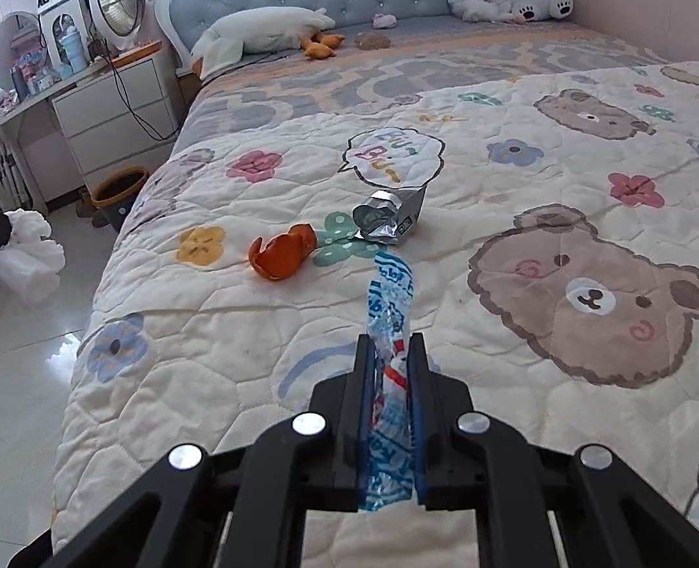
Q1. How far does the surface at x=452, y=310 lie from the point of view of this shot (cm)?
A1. It's roughly 32 cm from the lens.

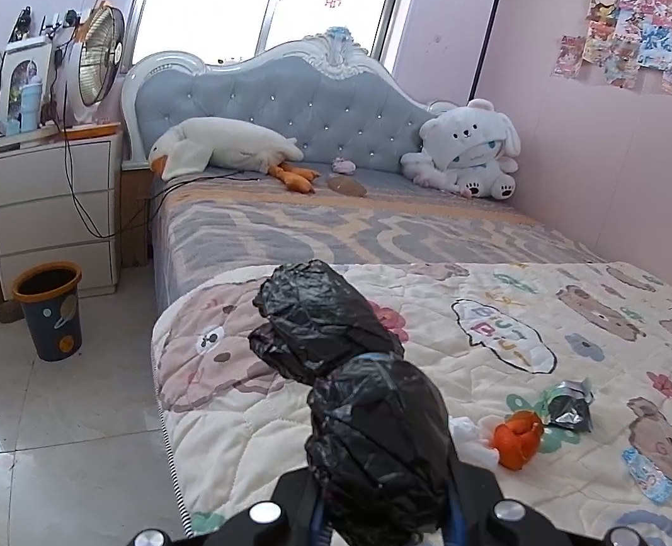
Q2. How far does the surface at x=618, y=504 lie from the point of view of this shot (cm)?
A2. It's roughly 24 cm from the lens.

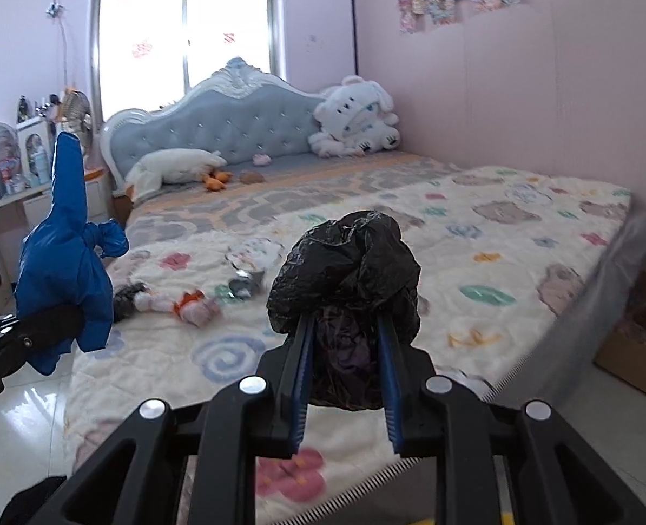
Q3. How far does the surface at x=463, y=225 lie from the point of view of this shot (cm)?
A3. It's roughly 89 cm from the lens.

